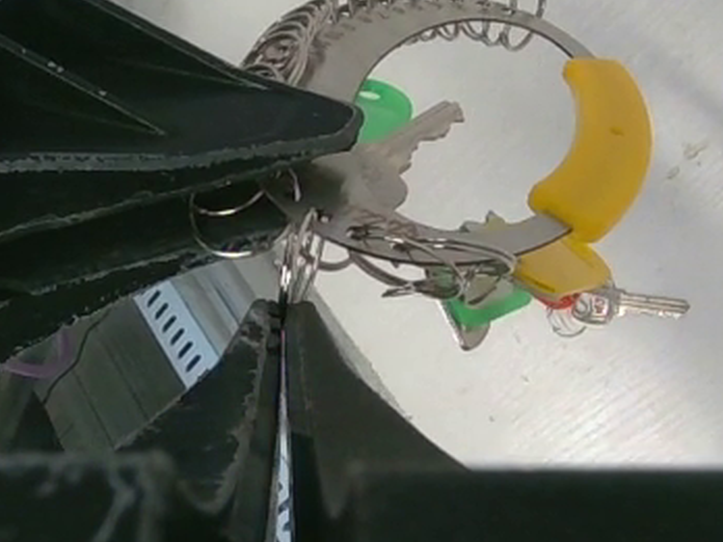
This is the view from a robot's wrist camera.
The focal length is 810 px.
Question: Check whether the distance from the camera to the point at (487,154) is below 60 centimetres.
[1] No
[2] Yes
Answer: 2

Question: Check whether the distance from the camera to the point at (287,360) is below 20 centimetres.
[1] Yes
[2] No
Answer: 1

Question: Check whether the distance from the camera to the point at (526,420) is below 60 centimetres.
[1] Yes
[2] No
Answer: 1

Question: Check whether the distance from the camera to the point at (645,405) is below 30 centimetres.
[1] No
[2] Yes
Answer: 1

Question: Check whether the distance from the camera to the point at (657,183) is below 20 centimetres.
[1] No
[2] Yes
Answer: 1

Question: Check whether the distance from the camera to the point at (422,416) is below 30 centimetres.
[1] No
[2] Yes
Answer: 1

